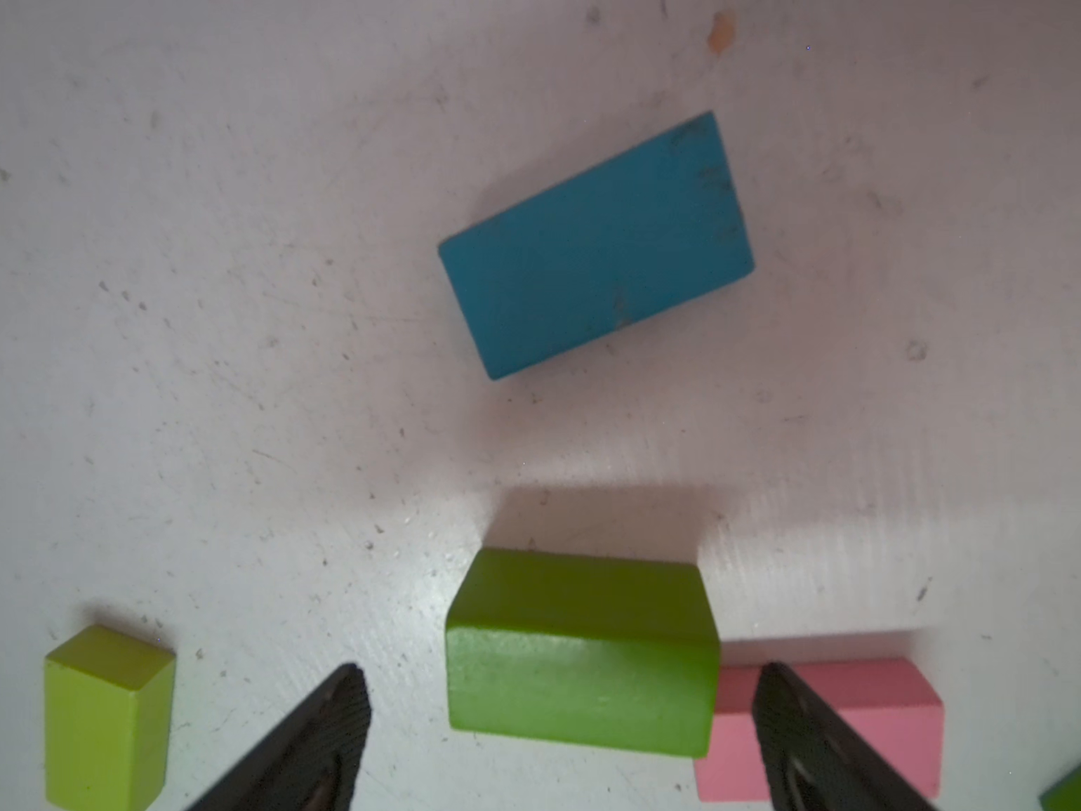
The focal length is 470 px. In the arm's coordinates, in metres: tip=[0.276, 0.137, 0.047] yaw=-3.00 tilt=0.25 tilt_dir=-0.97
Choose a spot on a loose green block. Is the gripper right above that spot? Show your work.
Loose green block: pixel (580, 656)
Spot straight below the gripper: (578, 646)
Error right in the picture ~ 0.000 m
Error up in the picture ~ -0.002 m
Picture right, in the arm's axes = (cos(yaw), sin(yaw)) = (cos(-3.00), sin(-3.00)) = (-0.990, -0.141)
Picture up, in the arm's axes = (-sin(yaw), cos(yaw)) = (0.141, -0.990)
Move = error right * picture right + error up * picture up = 0.000 * (-0.990, -0.141) + (-0.002) * (0.141, -0.990) = (0.000, 0.002) m
New position = tip + move = (0.276, 0.137) + (0.000, 0.002) = (0.276, 0.139) m
Length of the move = sqrt(0.000**2 + 0.002**2) = 0.002 m
Lined up (within 0.02 m)? 0.002 < 0.02, so yes
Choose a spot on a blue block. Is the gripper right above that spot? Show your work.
Blue block: pixel (597, 245)
Spot straight below the gripper: (578, 646)
Error right in the picture ~ 0.002 m
Error up in the picture ~ 0.082 m
Picture right, in the arm's axes = (cos(yaw), sin(yaw)) = (cos(-3.00), sin(-3.00)) = (-0.990, -0.141)
Picture up, in the arm's axes = (-sin(yaw), cos(yaw)) = (0.141, -0.990)
Move = error right * picture right + error up * picture up = 0.002 * (-0.990, -0.141) + 0.082 * (0.141, -0.990) = (0.010, -0.081) m
New position = tip + move = (0.276, 0.137) + (0.010, -0.081) = (0.286, 0.056) m
Length of the move = sqrt(0.010**2 + (-0.081)**2) = 0.082 m
Lined up (within 0.02 m)? 0.082 >= 0.02, so no
